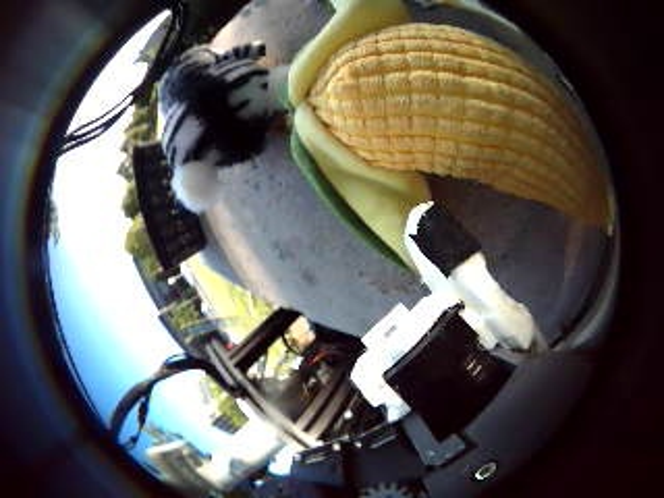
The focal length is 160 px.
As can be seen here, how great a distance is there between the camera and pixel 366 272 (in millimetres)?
136

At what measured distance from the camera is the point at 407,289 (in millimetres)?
120

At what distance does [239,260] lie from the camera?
293 millimetres

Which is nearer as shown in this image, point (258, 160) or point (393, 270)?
point (393, 270)

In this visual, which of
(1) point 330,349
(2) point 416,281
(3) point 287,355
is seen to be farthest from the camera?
(3) point 287,355

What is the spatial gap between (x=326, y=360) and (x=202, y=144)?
49.5 cm

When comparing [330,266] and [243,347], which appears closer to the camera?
[330,266]

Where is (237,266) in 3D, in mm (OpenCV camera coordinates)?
(-210, 48, 320)

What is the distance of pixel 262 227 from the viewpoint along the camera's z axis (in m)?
0.189

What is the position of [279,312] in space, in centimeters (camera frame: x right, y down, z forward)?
(-14.5, 18.7, 40.7)

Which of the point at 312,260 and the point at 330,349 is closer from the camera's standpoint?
the point at 312,260

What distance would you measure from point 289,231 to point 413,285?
130 millimetres

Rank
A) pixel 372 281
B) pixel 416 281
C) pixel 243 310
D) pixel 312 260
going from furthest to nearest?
pixel 243 310 > pixel 312 260 > pixel 372 281 > pixel 416 281

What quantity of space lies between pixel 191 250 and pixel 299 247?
1.304 feet

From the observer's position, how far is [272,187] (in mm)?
147

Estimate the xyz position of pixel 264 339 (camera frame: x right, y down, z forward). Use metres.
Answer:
(-0.171, 0.242, 0.348)

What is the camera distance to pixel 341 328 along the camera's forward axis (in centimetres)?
21.2

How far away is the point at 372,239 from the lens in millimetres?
79

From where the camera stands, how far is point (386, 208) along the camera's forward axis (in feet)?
0.225

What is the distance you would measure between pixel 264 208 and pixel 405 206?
0.152m

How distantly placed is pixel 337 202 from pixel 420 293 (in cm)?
10.2

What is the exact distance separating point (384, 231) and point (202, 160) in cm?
11.7

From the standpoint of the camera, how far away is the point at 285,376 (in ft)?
1.404
